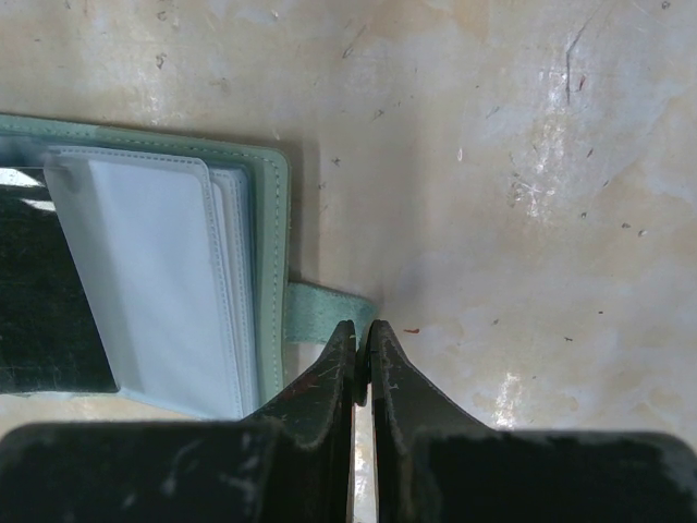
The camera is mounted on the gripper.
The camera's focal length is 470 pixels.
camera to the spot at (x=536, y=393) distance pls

16.0 cm.

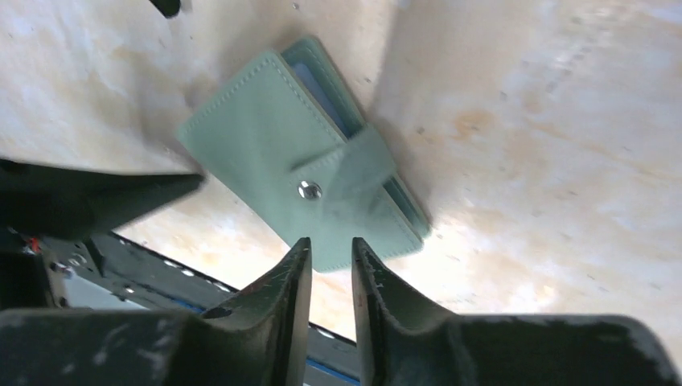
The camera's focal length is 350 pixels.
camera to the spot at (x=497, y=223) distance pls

15.5 cm.

